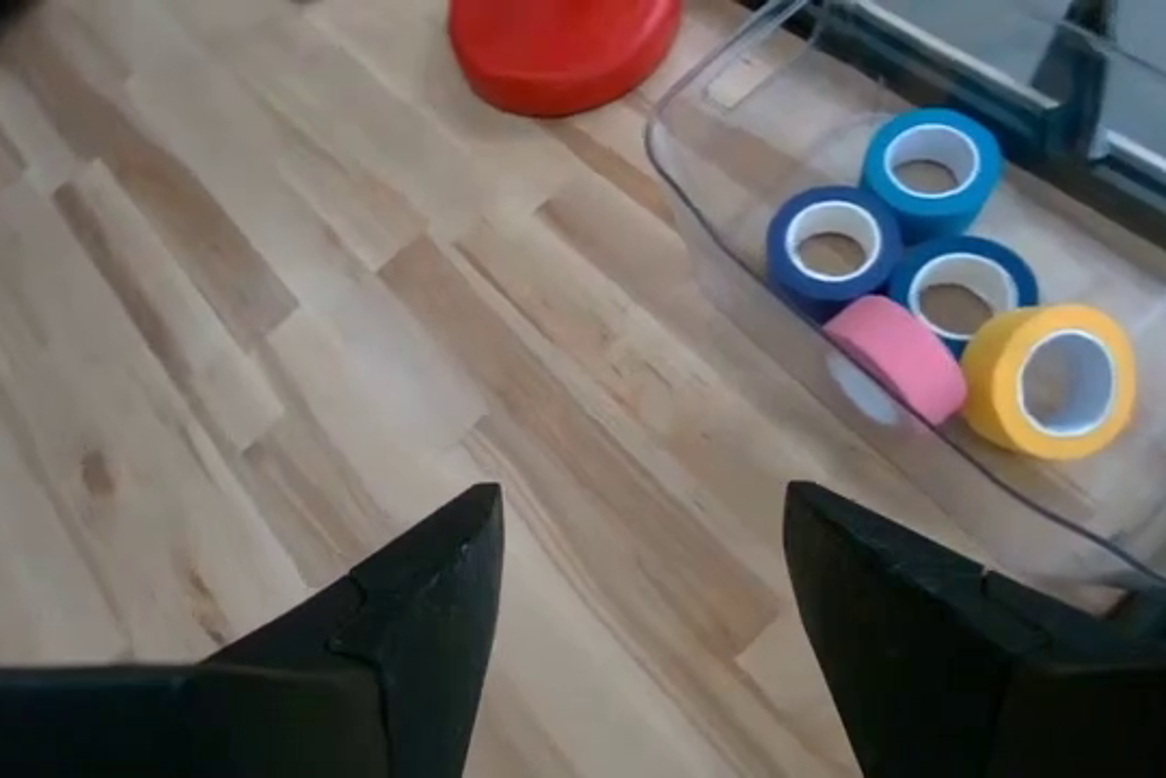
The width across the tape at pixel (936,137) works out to 6.3 cm.
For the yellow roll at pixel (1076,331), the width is 6.2 cm.
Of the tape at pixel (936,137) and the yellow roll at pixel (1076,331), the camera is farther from the tape.
